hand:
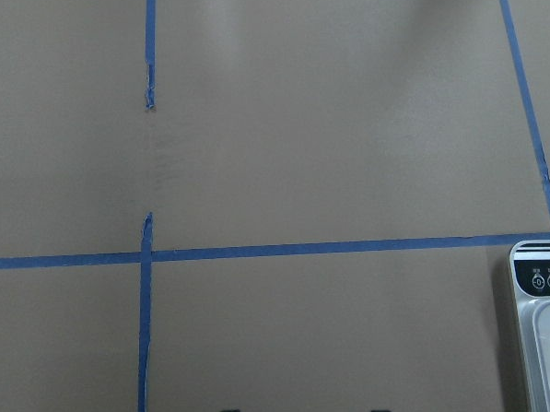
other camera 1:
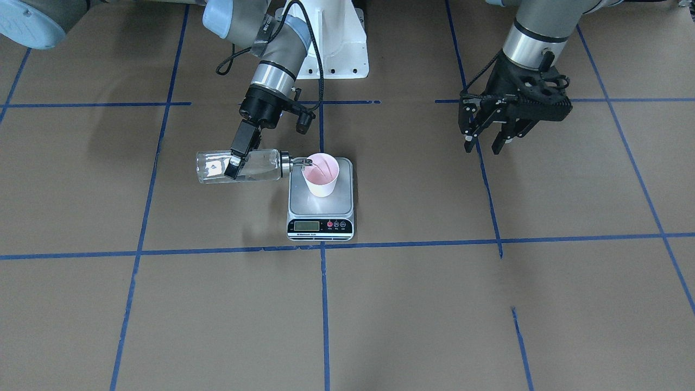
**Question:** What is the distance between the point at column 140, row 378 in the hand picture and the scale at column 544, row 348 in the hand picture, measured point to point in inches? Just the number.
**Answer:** 13.6

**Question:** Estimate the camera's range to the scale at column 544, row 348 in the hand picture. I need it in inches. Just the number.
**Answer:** 14.3

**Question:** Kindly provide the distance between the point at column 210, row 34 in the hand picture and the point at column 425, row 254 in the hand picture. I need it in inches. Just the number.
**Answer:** 12.4

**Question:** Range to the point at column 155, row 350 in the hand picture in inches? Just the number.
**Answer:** 14.8

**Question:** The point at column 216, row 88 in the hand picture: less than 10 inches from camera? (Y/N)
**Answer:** N

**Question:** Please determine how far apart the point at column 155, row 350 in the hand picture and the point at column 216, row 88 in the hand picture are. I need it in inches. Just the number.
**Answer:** 10.2

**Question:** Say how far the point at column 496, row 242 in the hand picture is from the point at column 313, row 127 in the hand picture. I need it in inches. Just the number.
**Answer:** 8.3

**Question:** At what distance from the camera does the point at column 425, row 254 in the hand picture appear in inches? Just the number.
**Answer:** 16.1

